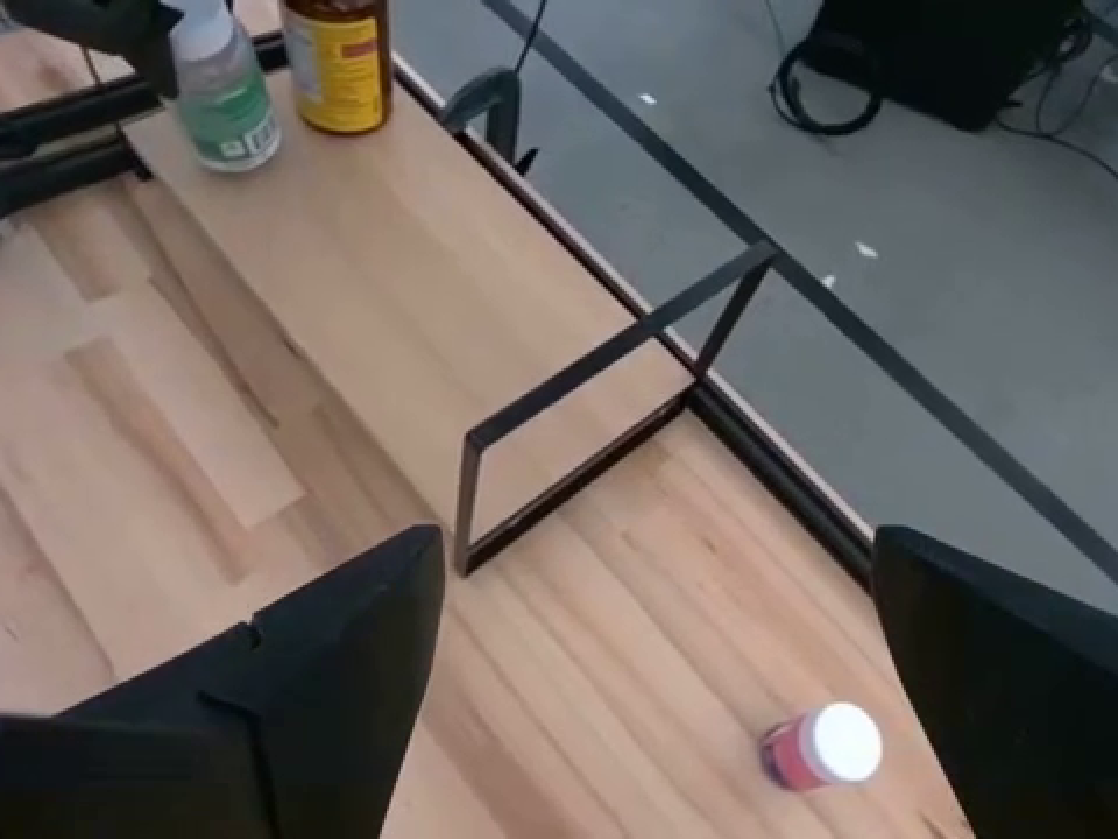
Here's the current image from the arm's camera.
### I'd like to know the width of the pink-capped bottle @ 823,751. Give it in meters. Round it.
roughly 0.04 m

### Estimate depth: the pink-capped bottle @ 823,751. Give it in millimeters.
roughly 384 mm

